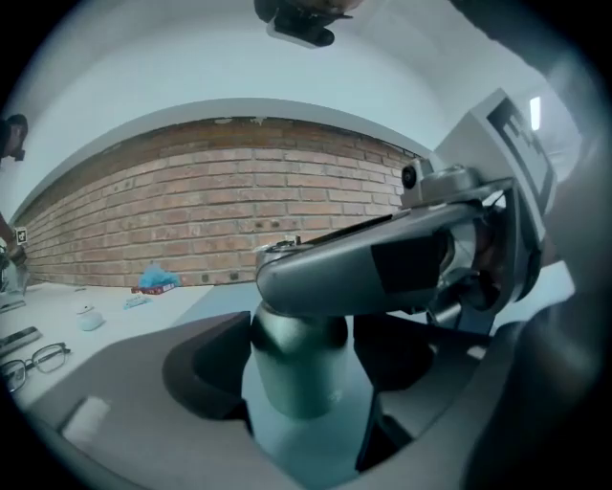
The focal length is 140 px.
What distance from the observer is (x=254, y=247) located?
1.636 ft

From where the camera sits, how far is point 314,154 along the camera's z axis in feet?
1.826

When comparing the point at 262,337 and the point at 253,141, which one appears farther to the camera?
the point at 253,141

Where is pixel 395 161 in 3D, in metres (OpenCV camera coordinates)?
(0.531, -0.493, 0.691)

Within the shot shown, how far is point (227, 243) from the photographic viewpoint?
47.2 cm

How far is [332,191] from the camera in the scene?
22.85 inches

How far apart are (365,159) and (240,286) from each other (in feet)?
2.619

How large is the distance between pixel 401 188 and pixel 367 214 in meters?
0.323

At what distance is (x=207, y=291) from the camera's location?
399 mm

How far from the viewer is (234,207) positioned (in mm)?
477

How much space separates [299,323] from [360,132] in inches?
32.53

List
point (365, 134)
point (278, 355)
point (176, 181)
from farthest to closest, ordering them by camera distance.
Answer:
point (365, 134) > point (176, 181) > point (278, 355)

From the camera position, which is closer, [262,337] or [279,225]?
[262,337]

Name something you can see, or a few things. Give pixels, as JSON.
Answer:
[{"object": "grey metal bottle", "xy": [293, 389]}]

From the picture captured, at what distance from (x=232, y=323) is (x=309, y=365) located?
0.048 metres

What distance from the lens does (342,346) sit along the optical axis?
0.074 m

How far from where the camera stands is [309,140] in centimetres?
54.9

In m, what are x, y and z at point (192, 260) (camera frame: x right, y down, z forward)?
(-0.399, 0.056, 0.436)
